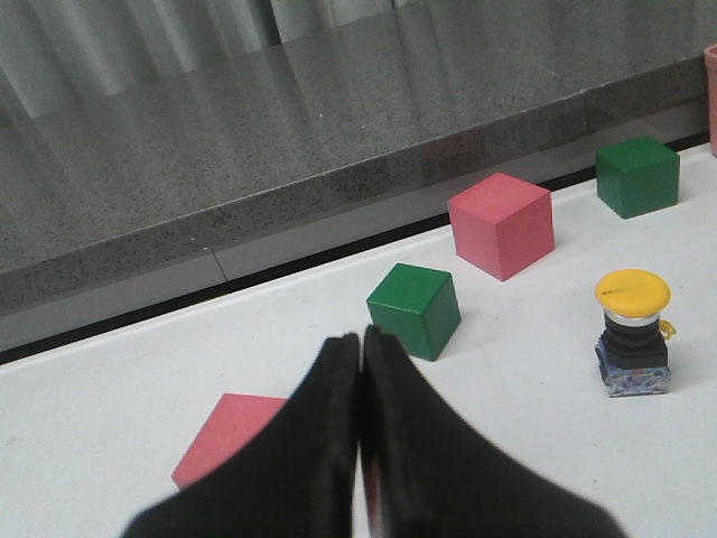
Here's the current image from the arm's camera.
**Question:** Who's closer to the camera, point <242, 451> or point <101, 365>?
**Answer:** Point <242, 451> is closest.

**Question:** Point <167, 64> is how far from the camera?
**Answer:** 105.2 cm.

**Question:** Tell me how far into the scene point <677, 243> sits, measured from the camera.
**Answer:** It's 44.7 cm away.

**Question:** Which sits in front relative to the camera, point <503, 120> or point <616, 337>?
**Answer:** Closer: point <616, 337>

